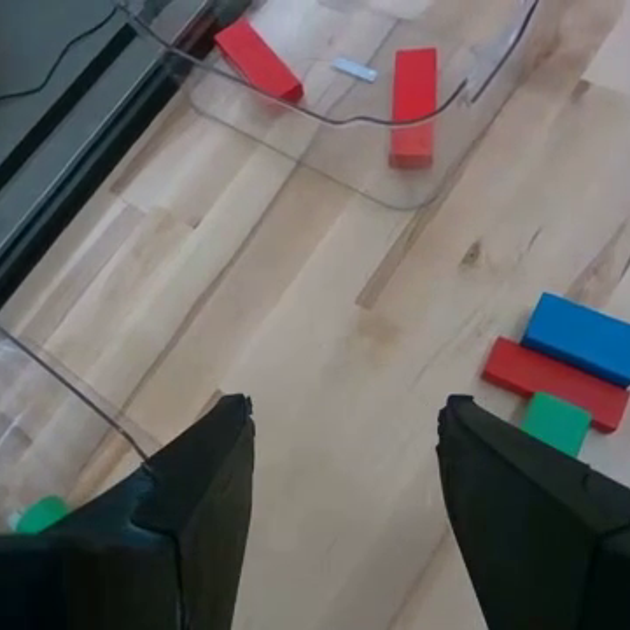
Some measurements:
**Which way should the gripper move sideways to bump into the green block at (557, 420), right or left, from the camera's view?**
Right.

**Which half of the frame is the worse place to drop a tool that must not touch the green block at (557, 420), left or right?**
Right.

